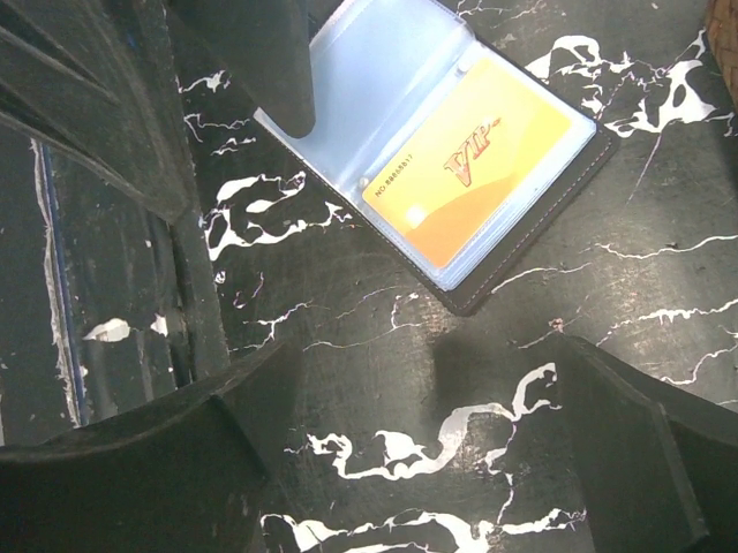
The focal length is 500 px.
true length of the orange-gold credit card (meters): 0.086
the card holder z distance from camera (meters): 0.225
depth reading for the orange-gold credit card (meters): 0.222
